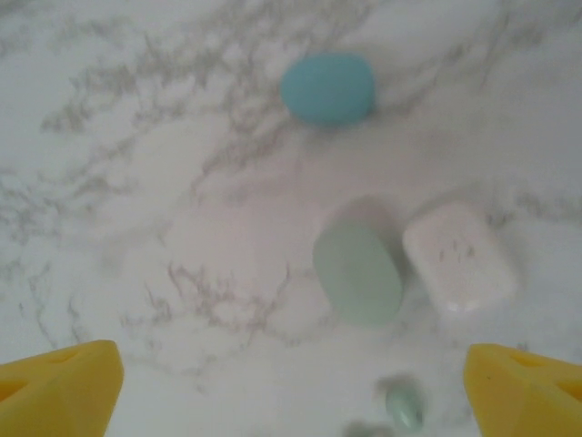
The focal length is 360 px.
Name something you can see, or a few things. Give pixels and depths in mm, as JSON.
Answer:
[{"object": "charging case", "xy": [327, 88], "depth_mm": 219}]

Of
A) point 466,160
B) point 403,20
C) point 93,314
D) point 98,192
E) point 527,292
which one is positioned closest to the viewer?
point 527,292

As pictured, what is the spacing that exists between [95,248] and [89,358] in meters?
0.242

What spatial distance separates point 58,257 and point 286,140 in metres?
0.222

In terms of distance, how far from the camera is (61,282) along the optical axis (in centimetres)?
29.9

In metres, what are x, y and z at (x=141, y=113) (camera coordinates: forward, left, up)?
(0.304, 0.127, 0.092)

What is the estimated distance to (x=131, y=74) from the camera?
0.317 metres

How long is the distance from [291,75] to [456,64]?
4.01 inches

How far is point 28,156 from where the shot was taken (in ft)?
1.134

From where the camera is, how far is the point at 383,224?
217 mm

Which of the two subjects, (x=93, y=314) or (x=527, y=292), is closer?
(x=527, y=292)

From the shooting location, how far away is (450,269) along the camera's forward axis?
0.183 metres

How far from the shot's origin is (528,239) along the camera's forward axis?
189mm

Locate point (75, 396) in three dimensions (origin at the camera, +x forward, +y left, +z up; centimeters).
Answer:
(7.5, 4.6, -3.7)

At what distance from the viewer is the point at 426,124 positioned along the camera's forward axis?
8.62 inches

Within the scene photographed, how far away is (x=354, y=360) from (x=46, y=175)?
0.317 metres

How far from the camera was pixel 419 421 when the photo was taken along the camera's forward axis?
0.190 m

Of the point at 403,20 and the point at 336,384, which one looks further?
the point at 403,20
